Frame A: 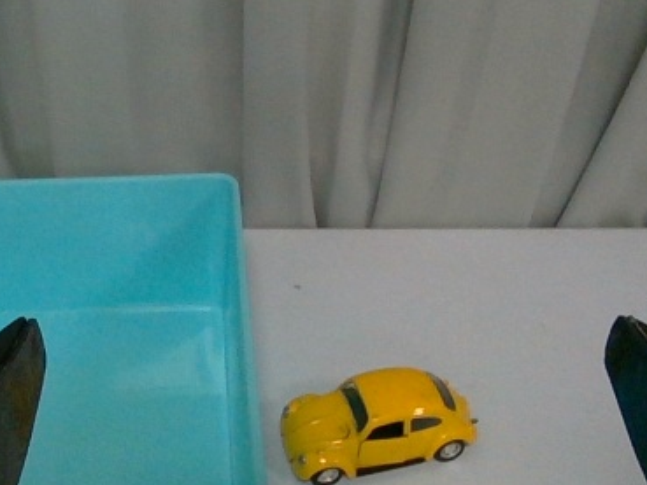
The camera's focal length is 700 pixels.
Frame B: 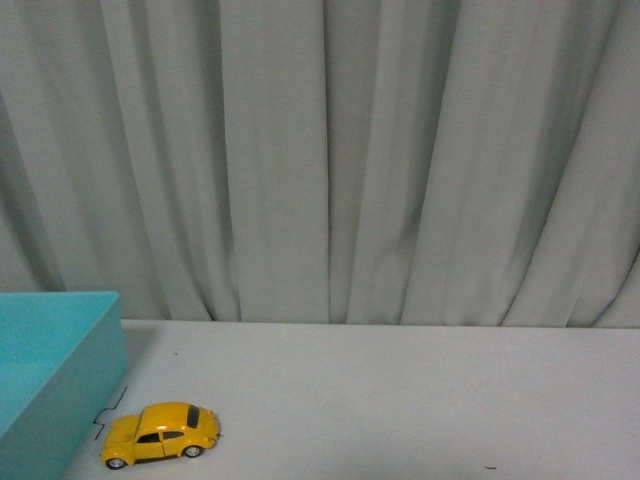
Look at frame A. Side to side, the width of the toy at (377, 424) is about five centimetres.
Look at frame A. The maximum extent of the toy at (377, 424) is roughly ten centimetres.
